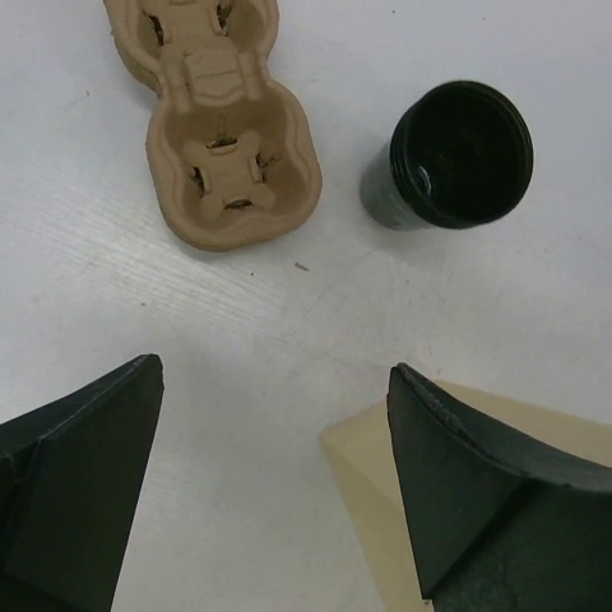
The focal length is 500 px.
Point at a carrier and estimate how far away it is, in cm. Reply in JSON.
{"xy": [218, 121], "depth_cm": 33.5}
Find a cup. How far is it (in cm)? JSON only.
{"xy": [451, 156], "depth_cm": 36.1}
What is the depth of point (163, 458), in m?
0.375
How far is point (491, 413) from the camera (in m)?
0.433
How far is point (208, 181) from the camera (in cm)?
35.2
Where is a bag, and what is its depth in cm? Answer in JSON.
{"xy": [358, 497], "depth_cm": 40.8}
